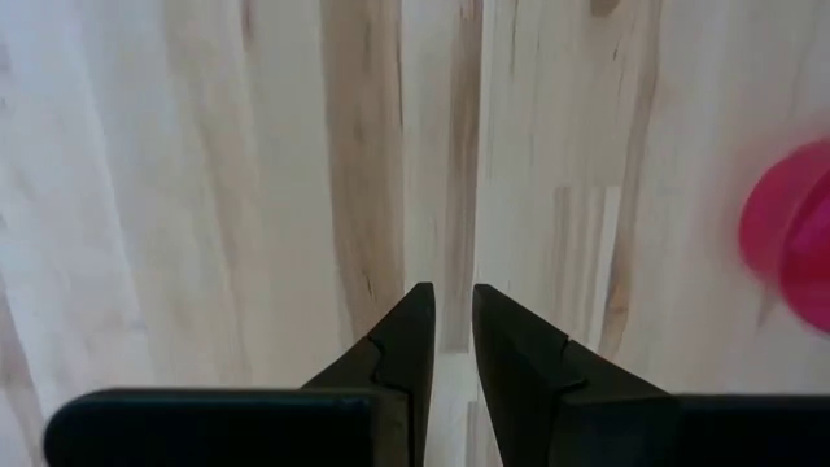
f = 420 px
State whether the pink bowl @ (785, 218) appears left or right of the gripper.
Answer: Right
How much further along its pointing direction must the tool tip go to reach the level of the pink bowl in mm?
Answer: 123 millimeters
